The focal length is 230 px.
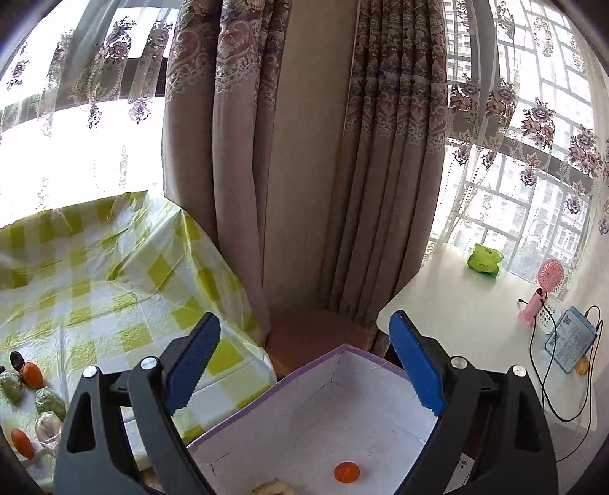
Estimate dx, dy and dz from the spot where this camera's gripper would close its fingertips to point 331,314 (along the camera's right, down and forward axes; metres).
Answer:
(0.087, 0.180, 0.674)

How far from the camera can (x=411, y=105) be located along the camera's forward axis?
0.540 meters

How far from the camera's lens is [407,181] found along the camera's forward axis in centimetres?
62.1

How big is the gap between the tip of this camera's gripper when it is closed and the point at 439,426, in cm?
9.4

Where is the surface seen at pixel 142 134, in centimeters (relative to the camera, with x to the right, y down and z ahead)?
(-48.4, -35.0, 50.2)

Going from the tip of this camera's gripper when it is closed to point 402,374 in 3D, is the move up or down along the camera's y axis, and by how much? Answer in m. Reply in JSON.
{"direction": "down", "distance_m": 0.158}

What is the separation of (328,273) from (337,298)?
11.0cm

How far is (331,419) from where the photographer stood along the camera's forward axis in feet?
1.104

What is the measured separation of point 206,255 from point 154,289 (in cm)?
15.4

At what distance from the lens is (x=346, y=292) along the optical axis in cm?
87.9

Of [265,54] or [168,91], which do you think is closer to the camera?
[168,91]

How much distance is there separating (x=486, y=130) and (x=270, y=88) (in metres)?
0.708

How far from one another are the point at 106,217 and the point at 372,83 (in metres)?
0.920

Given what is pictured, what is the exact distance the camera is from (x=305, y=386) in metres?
0.342

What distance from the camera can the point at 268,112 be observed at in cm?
49.0

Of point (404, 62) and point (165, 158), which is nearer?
point (165, 158)

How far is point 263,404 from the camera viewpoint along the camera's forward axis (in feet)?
0.891

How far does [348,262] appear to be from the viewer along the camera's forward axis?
33.87 inches

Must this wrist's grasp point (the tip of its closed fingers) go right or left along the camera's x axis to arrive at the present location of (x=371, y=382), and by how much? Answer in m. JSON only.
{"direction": "right", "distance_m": 0.113}

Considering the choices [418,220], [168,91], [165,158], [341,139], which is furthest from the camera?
[341,139]

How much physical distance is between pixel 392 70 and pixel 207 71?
21.65 inches

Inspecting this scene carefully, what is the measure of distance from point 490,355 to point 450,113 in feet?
2.466

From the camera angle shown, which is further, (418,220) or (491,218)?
(491,218)

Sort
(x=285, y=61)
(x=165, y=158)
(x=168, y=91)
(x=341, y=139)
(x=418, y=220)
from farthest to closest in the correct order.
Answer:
(x=341, y=139) > (x=418, y=220) > (x=285, y=61) > (x=165, y=158) > (x=168, y=91)

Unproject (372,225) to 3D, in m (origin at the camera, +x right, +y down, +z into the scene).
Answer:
(0.215, -0.090, 0.749)

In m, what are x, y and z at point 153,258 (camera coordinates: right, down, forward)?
(-0.312, 0.012, 0.407)

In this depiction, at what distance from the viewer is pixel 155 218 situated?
0.447 meters
